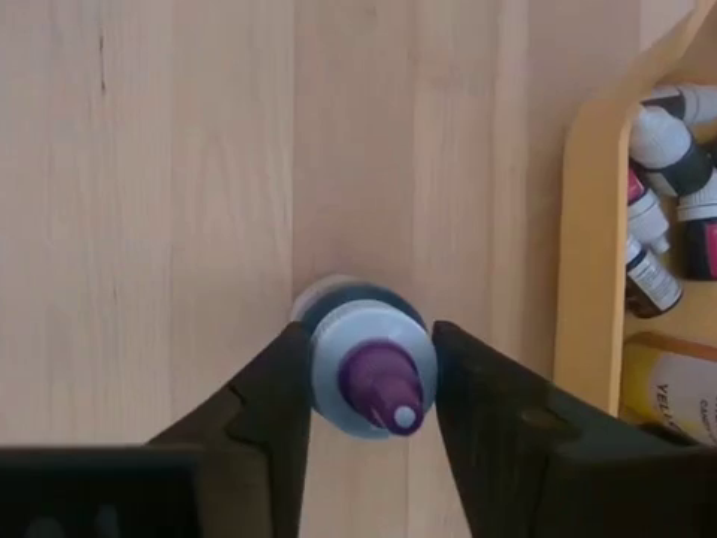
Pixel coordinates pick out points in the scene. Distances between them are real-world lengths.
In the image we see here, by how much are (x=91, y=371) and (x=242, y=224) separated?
0.267ft

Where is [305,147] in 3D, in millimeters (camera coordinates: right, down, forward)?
(-21, -48, 189)

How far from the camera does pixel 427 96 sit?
0.642 feet

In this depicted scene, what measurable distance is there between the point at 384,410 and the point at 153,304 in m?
0.13

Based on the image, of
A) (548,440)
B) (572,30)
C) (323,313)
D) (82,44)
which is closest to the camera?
(548,440)

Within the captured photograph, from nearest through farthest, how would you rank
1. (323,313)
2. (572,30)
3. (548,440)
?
(548,440)
(323,313)
(572,30)

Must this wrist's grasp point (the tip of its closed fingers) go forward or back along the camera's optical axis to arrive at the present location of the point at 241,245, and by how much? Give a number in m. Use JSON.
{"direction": "forward", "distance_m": 0.077}

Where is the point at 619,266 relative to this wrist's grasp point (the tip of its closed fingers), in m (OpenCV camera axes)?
(0.078, -0.019, 0.044)

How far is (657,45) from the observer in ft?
0.47

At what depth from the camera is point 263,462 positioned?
64 millimetres

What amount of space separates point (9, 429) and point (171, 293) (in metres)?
0.08

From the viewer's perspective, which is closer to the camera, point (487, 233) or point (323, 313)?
point (323, 313)

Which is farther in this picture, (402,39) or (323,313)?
(402,39)

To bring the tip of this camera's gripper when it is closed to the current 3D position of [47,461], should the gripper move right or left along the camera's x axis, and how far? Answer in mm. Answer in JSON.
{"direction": "left", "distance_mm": 24}

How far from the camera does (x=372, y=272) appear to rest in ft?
0.64

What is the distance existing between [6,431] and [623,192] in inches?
9.16

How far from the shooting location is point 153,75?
0.18 metres

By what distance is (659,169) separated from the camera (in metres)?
0.19

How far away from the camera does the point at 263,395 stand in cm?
7.1

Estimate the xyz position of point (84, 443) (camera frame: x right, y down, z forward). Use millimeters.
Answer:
(-106, 68, 179)

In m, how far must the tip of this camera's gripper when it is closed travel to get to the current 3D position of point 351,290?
0.02

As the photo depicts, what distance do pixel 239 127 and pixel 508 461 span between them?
15.7 cm

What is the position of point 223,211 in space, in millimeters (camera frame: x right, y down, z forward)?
(-53, -22, 185)

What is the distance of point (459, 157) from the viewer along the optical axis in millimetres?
198

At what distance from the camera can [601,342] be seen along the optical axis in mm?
162

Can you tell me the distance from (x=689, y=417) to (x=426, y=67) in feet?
0.51

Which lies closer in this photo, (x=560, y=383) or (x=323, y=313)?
(x=323, y=313)
